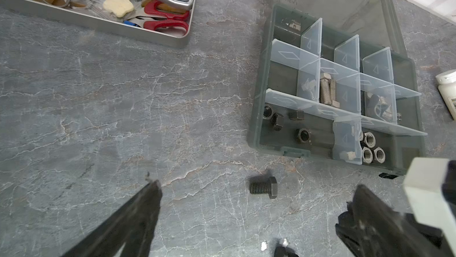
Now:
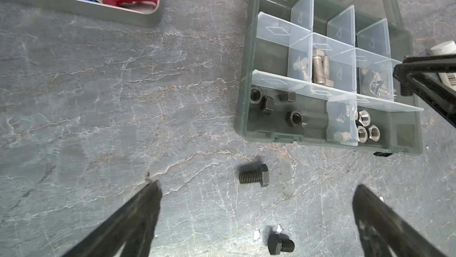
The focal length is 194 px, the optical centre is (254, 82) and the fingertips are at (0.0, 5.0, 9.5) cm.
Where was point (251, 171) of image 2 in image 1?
[260, 182]
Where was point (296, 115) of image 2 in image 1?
[304, 133]
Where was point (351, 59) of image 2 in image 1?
[356, 83]
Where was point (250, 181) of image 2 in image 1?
[259, 192]
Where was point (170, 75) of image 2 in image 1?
[193, 90]
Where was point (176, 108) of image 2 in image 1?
[197, 120]
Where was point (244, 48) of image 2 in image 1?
[259, 69]
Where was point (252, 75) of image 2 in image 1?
[266, 93]
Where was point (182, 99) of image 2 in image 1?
[202, 111]
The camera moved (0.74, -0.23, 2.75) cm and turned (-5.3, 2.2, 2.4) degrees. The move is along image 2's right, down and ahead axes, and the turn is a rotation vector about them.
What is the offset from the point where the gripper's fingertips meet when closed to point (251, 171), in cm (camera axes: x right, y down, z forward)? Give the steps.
Same point in image 1: (260, 182)
Lens distortion: small
Without the rotation = (260, 182) rotated by (5.3, -2.2, -2.4) degrees = (256, 160)
Parallax in y = 160 - 171 = -11 px
Pixels from centre = 160 - 82 = 78 px
Depth = (focal length * move down - pixels from centre * move ahead) / parallax = (194 * (-0.23) - 78 * 2.75) / (-11) = (-44.62 - 214.5) / (-11) = -259.12 / (-11) = 23.6 cm
Right of the camera ≈ -0.4 cm
Down from the camera ≈ 10.1 cm
Offset = (right, down, depth) - fingertips = (-0.4, 10.1, 23.6) - (0.0, 5.0, 9.5) = (-0.4, 5.1, 14.1) cm
Would the fingertips close on that exact spot? no
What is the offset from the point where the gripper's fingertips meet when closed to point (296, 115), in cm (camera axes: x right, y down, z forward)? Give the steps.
Same point in image 1: (304, 133)
Lens distortion: small
Without the rotation = (304, 133) rotated by (5.3, -2.2, -2.4) degrees = (297, 112)
Parallax in y = 112 - 115 = -3 px, too small to triangulate
Estimated depth ≈ 26.5 cm
Right of the camera ≈ 5.7 cm
Down from the camera ≈ 4.2 cm
Offset = (right, down, depth) - fingertips = (5.7, 4.2, 26.5) - (0.0, 5.0, 9.5) = (5.7, -0.8, 17.0) cm
Would the fingertips close on that exact spot? no
